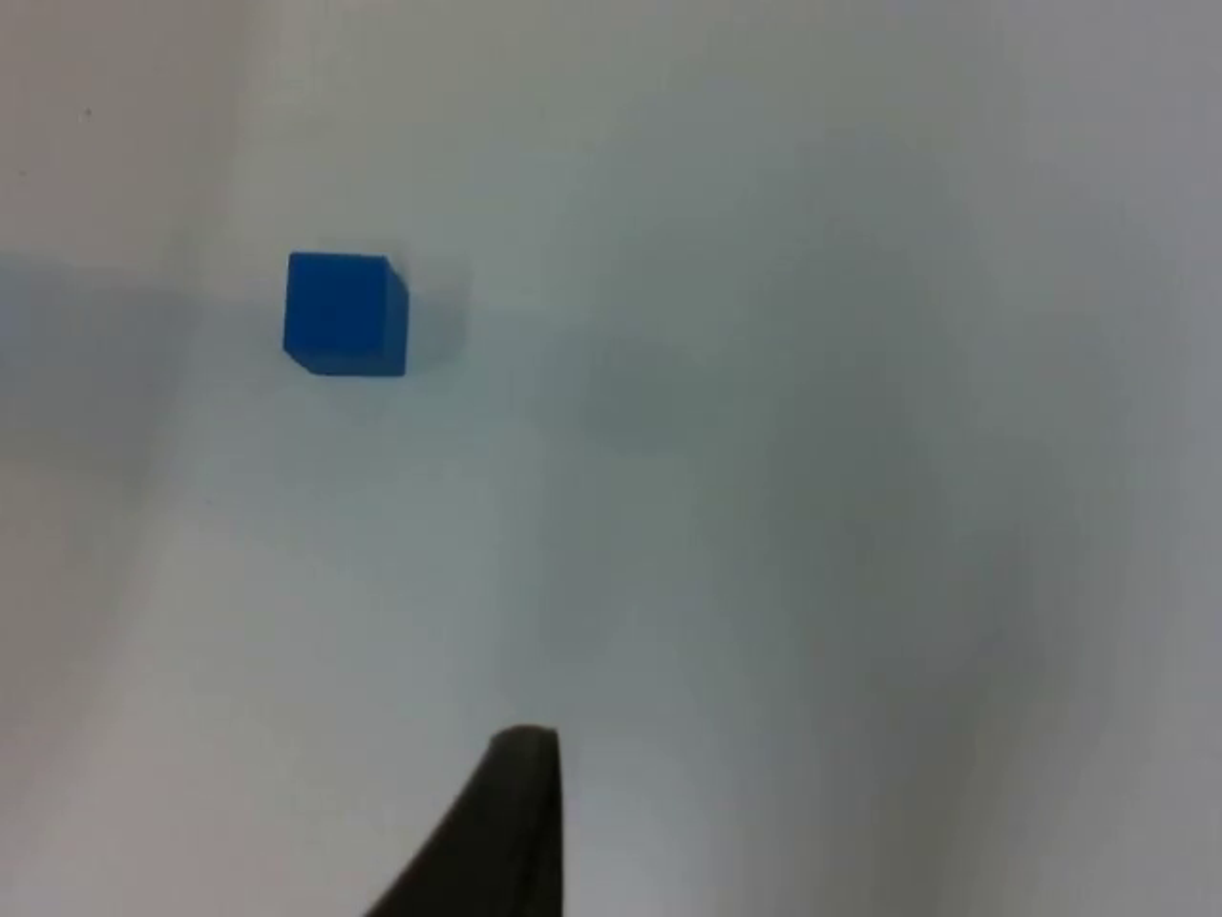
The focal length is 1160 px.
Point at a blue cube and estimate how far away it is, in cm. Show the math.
Pixel: (346, 316)
Edge pixels: (285, 312), (409, 317)
Span in the image = sqrt((409 - 285)^2 + (317 - 312)^2) = 124 px
Physical span: about 4.1 cm
Distance = focal length * physical span / span in the image = 1160 * 4.1 / 124 = 38.4 cm
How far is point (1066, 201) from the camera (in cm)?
38.0
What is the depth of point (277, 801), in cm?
36.6
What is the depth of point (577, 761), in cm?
36.1
